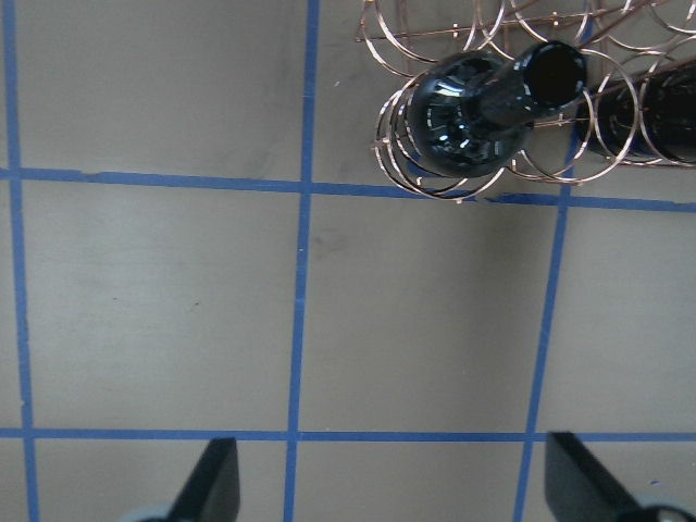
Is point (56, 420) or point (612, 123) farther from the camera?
point (56, 420)

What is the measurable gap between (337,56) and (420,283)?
0.700 ft

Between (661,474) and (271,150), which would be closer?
(271,150)

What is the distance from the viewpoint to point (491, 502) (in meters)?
0.522

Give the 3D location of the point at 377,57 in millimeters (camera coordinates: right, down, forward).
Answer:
(17, -149, 373)

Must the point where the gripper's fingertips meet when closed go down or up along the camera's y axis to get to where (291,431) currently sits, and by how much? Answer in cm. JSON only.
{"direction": "down", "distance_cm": 10.8}

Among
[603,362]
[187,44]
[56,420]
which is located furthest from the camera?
[603,362]

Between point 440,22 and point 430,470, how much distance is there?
0.423m

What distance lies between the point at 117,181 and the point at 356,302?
23.4 centimetres

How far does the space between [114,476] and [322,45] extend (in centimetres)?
44.5

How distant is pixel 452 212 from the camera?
1.505 ft

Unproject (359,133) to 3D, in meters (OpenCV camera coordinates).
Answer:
(0.004, -0.109, 0.438)

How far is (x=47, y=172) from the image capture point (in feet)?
1.391

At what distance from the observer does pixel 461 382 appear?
1.615ft

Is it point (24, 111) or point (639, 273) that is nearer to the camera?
point (24, 111)

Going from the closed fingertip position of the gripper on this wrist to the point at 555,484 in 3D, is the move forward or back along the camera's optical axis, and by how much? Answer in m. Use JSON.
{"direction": "back", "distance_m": 0.021}

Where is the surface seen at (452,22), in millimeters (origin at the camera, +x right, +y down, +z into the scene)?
(83, -200, 426)

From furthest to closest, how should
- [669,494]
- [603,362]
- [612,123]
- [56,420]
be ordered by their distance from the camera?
[669,494]
[603,362]
[56,420]
[612,123]

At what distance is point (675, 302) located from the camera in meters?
0.494

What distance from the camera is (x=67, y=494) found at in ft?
1.584

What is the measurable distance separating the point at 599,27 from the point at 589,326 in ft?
0.899

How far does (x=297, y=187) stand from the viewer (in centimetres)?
44.3

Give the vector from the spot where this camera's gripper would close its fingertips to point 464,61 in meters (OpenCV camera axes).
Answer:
(0.049, -0.167, 0.113)

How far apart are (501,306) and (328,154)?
0.216m

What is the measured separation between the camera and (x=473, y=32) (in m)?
0.382

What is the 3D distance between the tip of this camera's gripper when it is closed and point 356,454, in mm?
365

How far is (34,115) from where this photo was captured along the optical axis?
0.414m
